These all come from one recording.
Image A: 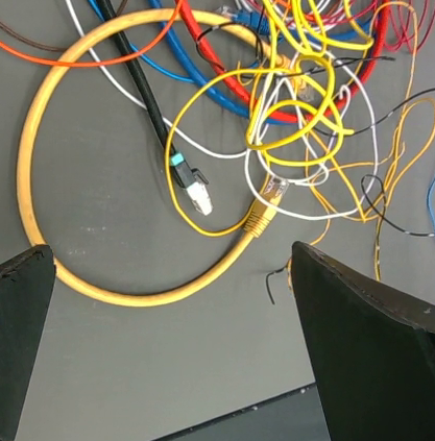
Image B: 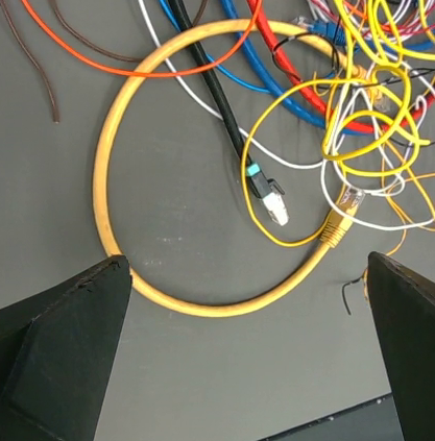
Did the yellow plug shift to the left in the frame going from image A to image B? No.
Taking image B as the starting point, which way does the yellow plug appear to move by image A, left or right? Left.
